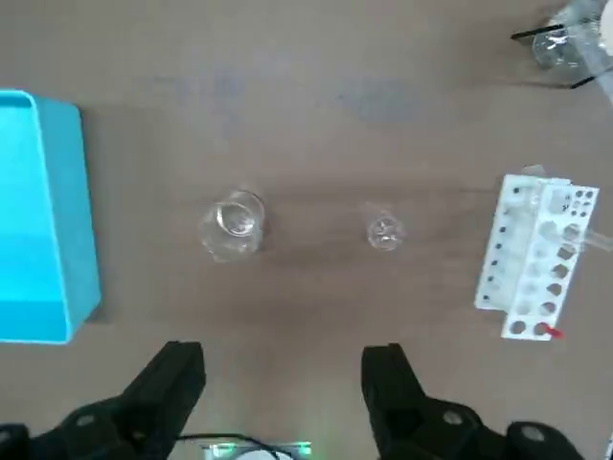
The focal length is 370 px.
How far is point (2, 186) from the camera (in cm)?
53.7
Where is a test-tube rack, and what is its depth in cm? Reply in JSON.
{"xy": [532, 258], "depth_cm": 48.6}
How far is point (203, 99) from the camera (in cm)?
51.0
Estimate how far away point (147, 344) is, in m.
0.618
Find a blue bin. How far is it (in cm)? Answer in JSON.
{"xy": [37, 221], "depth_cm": 55.4}
